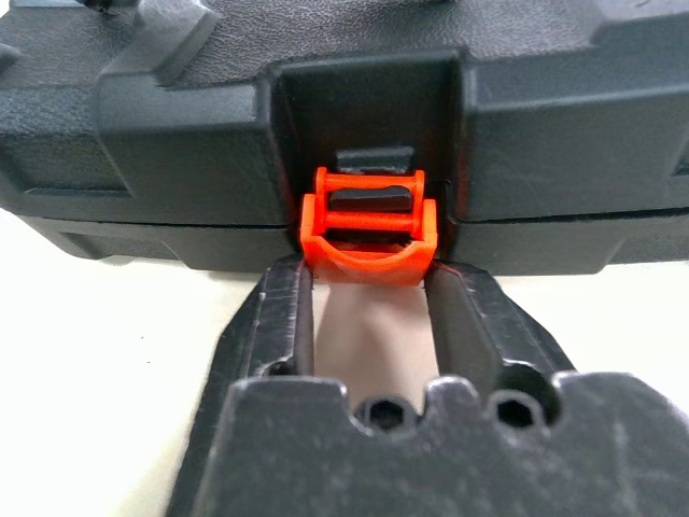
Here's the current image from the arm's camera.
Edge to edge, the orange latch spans 2.7 centimeters.
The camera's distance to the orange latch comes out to 8.7 centimeters.
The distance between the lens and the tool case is 7.6 centimeters.
